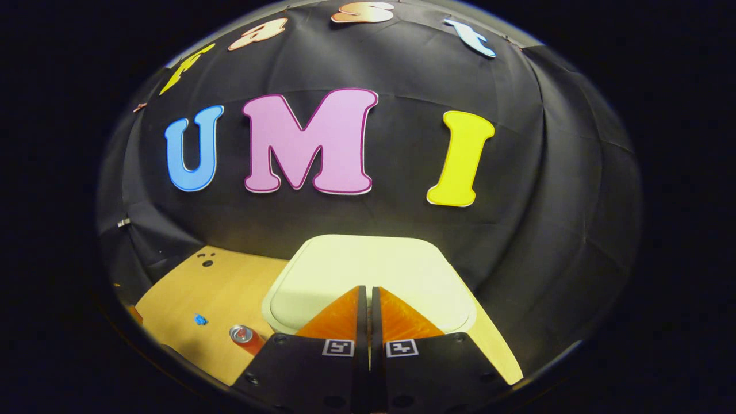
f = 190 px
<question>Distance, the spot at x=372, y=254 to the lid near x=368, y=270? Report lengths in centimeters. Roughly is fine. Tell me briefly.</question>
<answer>Around 4cm.</answer>
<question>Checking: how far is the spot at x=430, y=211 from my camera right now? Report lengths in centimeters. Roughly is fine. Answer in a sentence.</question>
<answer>That's 49cm.</answer>
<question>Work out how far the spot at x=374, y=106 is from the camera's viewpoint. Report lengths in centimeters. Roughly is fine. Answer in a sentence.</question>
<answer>It's about 36cm away.</answer>
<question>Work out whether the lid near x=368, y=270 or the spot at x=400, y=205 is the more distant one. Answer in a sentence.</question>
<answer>My answer is the spot at x=400, y=205.</answer>
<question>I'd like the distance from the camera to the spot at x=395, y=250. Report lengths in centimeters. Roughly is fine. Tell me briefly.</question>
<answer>Close to 26cm.</answer>
